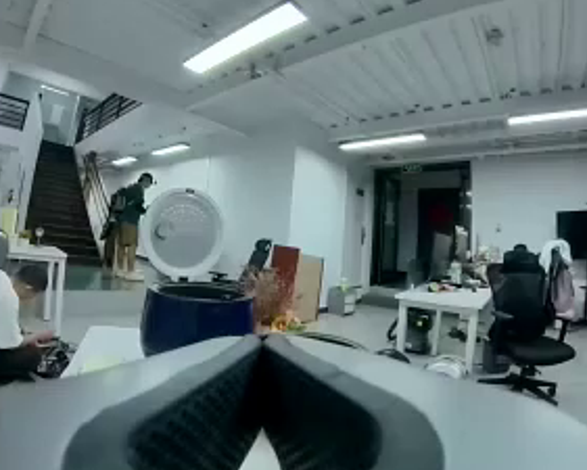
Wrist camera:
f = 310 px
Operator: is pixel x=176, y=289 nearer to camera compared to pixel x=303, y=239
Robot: yes
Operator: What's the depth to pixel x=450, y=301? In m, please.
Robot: 2.09 m
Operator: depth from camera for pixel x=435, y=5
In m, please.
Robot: 1.76 m
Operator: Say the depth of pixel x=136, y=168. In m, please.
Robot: 5.67 m
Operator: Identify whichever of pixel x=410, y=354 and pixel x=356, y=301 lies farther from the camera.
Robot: pixel x=356, y=301
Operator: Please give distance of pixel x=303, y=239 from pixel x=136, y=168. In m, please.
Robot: 3.78 m
